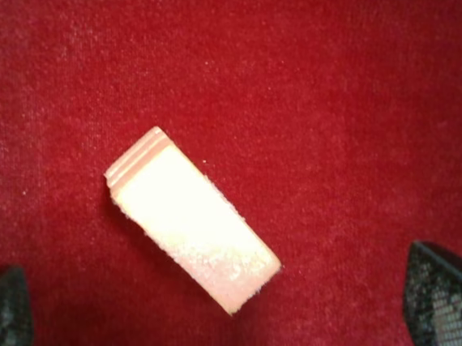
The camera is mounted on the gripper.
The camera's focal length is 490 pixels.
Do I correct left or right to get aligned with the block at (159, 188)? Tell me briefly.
Left!

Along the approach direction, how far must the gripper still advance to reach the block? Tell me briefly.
Around 4.3 centimeters to go.

